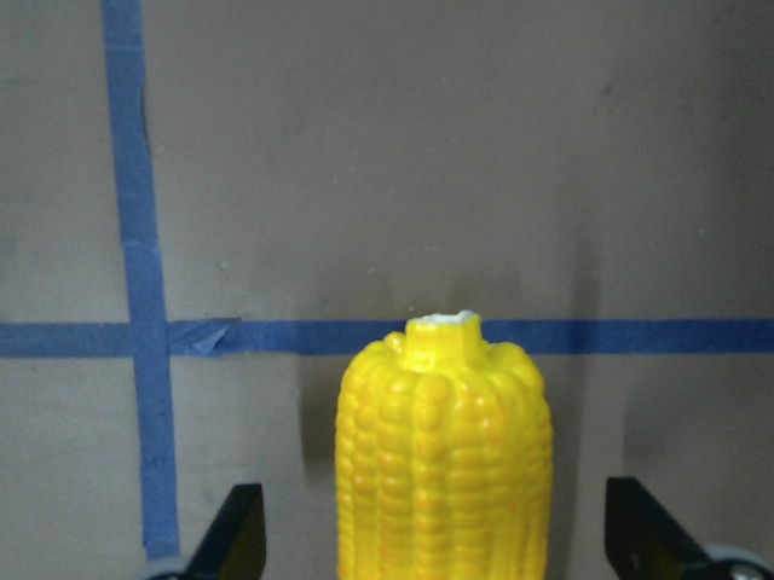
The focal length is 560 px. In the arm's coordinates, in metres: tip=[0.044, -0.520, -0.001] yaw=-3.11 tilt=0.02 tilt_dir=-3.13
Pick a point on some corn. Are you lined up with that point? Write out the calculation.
Corn: at (444, 459)
Spot straight below the gripper: (431, 493)
Offset right in the image ≈ 0.000 m
Offset up in the image ≈ 0.027 m
Image right, in the arm's axes = (cos(yaw), sin(yaw)) = (cos(-3.11), sin(-3.11)) = (-1.000, -0.032)
Image up, in the arm's axes = (-sin(yaw), cos(yaw)) = (0.032, -1.000)
Move = offset right × image right + offset up × image up = 0.000 × (-1.000, -0.032) + 0.027 × (0.032, -1.000) = (0.001, -0.027) m
Goal = tip + move = (0.044, -0.520) + (0.001, -0.027) = (0.045, -0.547) m
Length of the move = √(0.001² + (-0.027)²) = 0.027 m
Lined up (within 0.02 m)? 0.027 ≥ 0.02, so no
